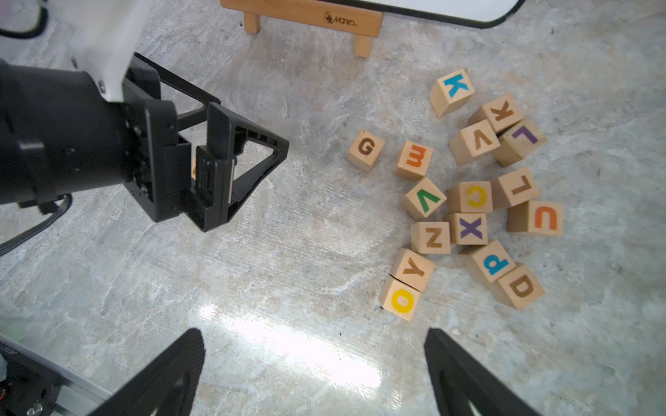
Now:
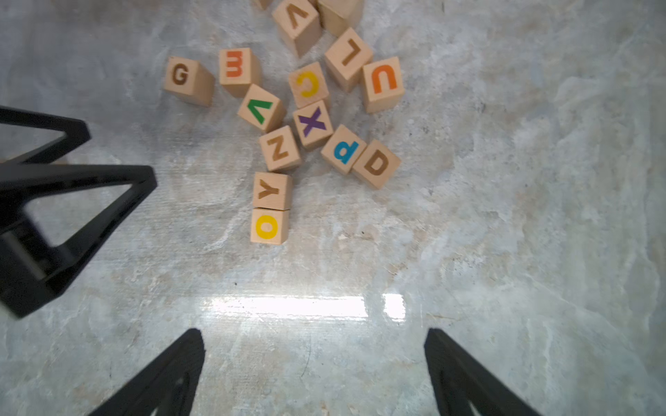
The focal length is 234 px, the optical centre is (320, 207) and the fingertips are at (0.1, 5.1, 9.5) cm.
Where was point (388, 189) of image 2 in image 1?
[511, 306]
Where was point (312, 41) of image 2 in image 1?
[478, 158]
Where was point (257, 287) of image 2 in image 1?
[360, 345]
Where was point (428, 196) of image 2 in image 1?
[548, 327]
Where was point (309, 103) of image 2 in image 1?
[472, 212]
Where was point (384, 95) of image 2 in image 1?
[542, 231]
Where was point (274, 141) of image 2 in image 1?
[432, 230]
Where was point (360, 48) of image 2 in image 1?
[531, 186]
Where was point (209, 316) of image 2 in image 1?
[305, 354]
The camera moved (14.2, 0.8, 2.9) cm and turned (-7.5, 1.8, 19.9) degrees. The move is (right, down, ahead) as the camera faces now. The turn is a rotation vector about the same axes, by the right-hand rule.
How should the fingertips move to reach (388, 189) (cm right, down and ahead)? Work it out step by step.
Same point in image 1: (511, 306)
Lens distortion: small
Corrected for the turn = (511, 306) rotated by (7.5, -1.8, -19.9) degrees = (510, 205)
Shift in x = 510 - 388 = 122 px
Pixels from centre = 510 - 320 = 190 px
Depth = (focal length · move right - pixels from centre · move ahead) / shift = (234 · 14.2 - 190 · 2.9) / 122 = (3322.8 - 551) / 122 = 2771.8 / 122 = 22.7 cm
Right of the camera ≈ 6.7 cm
Down from the camera ≈ -1.6 cm
From the fingertips = (right, down, depth) - fingertips = (6.7, -1.6, 22.7) - (0.1, 5.1, 9.5) = (6.6, -6.7, 13.2) cm
Would the fingertips close on that exact spot? no
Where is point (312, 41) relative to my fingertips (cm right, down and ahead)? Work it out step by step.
Same point in image 1: (478, 158)
Lens distortion: small
Corrected for the turn = (478, 158) rotated by (7.5, -1.8, -19.9) degrees = (443, 75)
Shift in x = 443 - 312 = 131 px
Pixels from centre = 443 - 320 = 123 px
Depth = (focal length · move right - pixels from centre · move ahead) / shift = (234 · 14.2 - 123 · 2.9) / 131 = (3322.8 - 356.7) / 131 = 2966.1 / 131 = 22.6 cm
Right of the camera ≈ -0.7 cm
Down from the camera ≈ -15.1 cm
From the fingertips = (right, down, depth) - fingertips = (-0.7, -15.1, 22.6) - (0.1, 5.1, 9.5) = (-0.8, -20.2, 13.1) cm
Would the fingertips close on that exact spot? no
